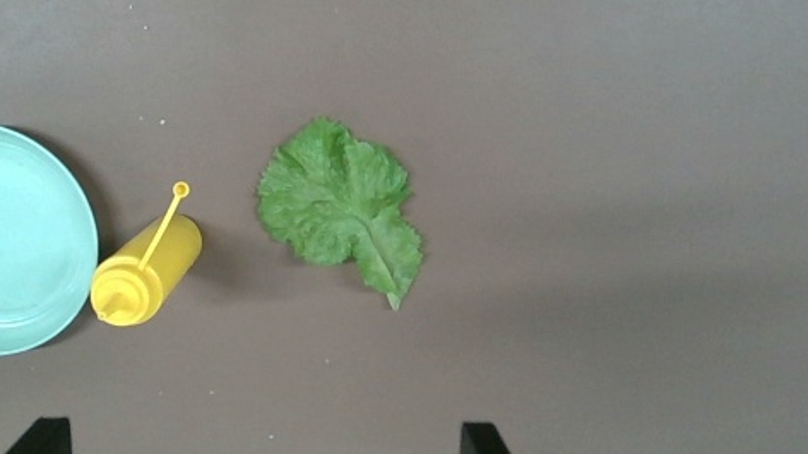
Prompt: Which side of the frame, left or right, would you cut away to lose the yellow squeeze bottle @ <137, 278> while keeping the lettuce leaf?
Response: left

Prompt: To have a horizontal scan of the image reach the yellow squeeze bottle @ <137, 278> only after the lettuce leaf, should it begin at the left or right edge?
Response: right

